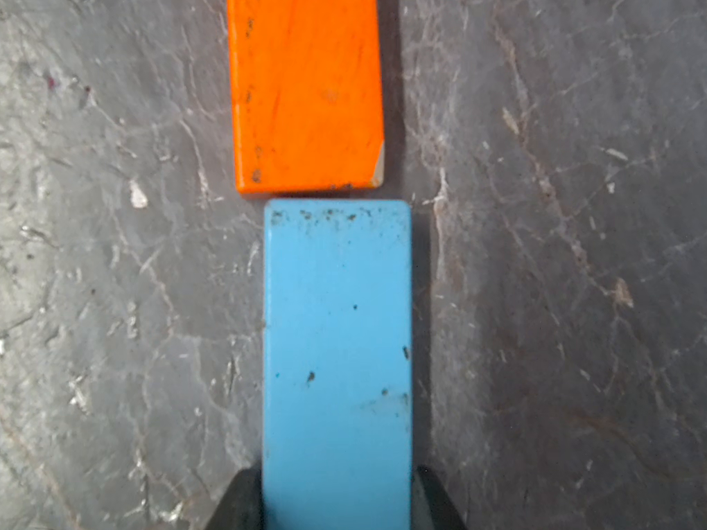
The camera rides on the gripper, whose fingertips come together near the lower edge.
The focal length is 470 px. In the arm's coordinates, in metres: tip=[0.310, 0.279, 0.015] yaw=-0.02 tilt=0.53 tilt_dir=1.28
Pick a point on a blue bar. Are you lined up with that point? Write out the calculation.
Blue bar: at (337, 470)
Going straight down, the gripper lands at: (340, 508)
Error right in the image ≈ -0.001 m
Error up in the image ≈ 0.010 m
Image right, in the arm's axes = (cos(yaw), sin(yaw)) = (cos(-0.02), sin(-0.02)) = (1.000, -0.020)
Image up, in the arm's axes = (-sin(yaw), cos(yaw)) = (0.020, 1.000)
Move = error right · image right + error up · image up = -0.001 · (1.000, -0.020) + 0.010 · (0.020, 1.000) = (-0.001, 0.010) m
Goal = tip + move = (0.310, 0.279) + (-0.001, 0.010) = (0.309, 0.289) m
Length of the move = √((-0.001)² + 0.010²) = 0.010 m
Lined up (within 0.02 m)? 0.010 < 0.02, so yes
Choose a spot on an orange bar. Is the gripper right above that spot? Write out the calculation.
Orange bar: at (304, 54)
Going straight down, the gripper lands at: (340, 508)
Error right in the image ≈ -0.009 m
Error up in the image ≈ 0.084 m
Image right, in the arm's axes = (cos(yaw), sin(yaw)) = (cos(-0.02), sin(-0.02)) = (1.000, -0.020)
Image up, in the arm's axes = (-sin(yaw), cos(yaw)) = (0.020, 1.000)
Move = error right · image right + error up · image up = -0.009 · (1.000, -0.020) + 0.084 · (0.020, 1.000) = (-0.007, 0.084) m
Goal = tip + move = (0.310, 0.279) + (-0.007, 0.084) = (0.303, 0.363) m
Length of the move = √((-0.007)² + 0.084²) = 0.084 m
Lined up (within 0.02 m)? 0.084 ≥ 0.02, so no
